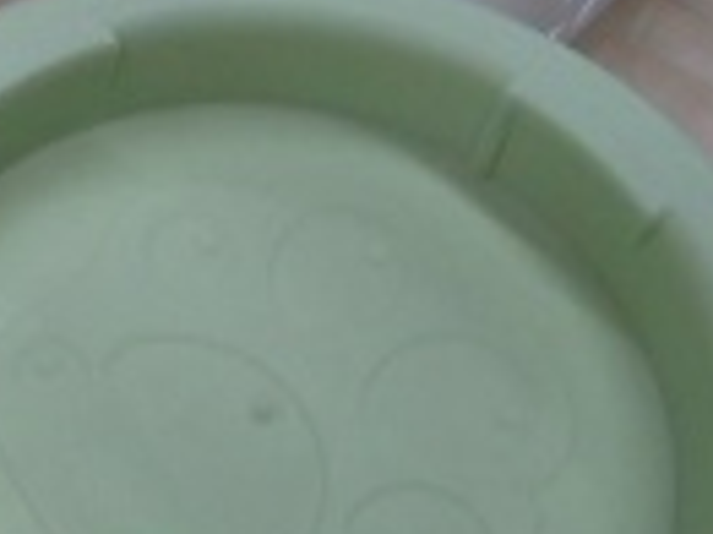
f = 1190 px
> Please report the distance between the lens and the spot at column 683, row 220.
9.8 cm.
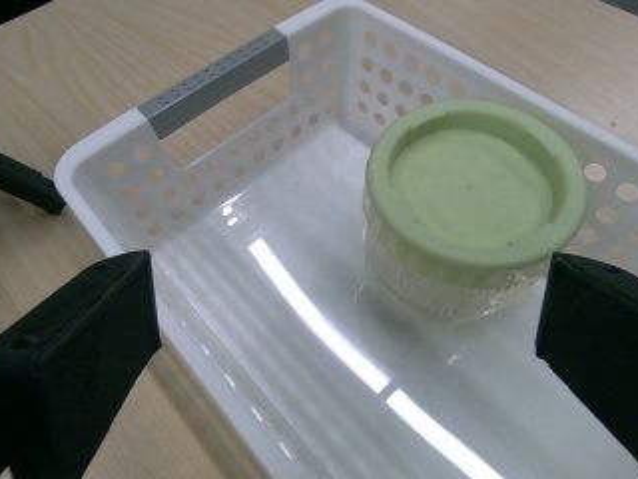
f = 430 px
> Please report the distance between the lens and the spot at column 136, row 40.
33.6 cm.
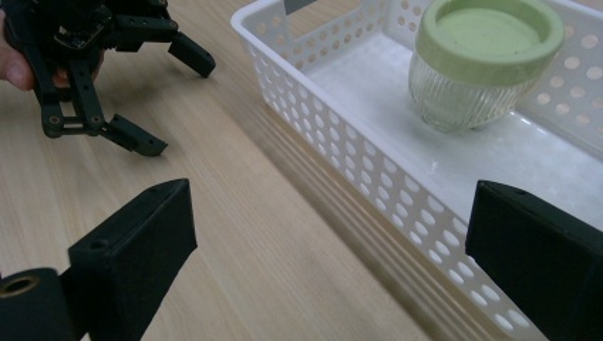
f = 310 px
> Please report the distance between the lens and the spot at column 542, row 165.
21.4 cm.
